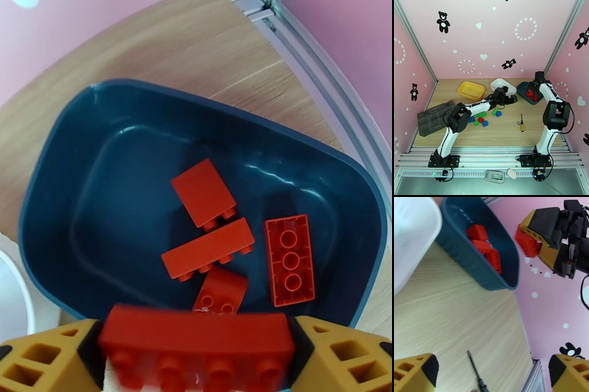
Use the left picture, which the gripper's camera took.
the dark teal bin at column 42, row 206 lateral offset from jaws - left by 11.7 centimeters
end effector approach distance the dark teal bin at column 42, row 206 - 11.3 centimeters
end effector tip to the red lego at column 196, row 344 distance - 1.8 centimeters
